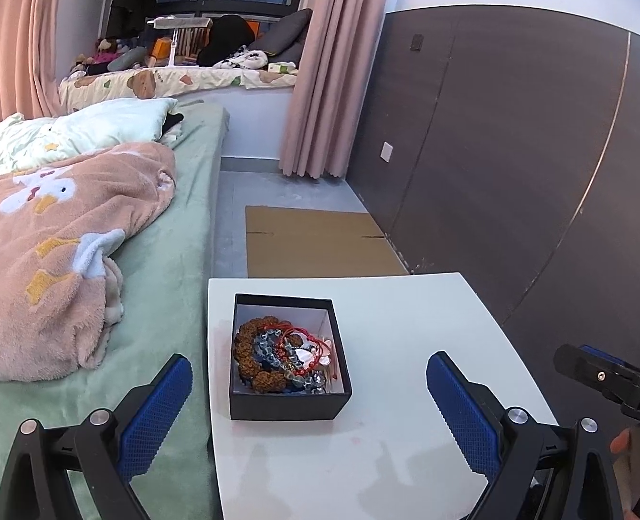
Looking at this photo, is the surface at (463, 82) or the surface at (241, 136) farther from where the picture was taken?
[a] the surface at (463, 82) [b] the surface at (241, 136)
b

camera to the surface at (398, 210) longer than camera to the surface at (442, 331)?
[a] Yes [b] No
a

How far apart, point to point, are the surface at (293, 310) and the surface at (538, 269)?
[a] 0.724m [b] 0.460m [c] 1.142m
a

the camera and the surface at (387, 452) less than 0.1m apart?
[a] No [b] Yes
a

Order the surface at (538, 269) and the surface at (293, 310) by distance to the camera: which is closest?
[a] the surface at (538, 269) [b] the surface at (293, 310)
b

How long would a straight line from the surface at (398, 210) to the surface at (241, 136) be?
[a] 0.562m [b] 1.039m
b

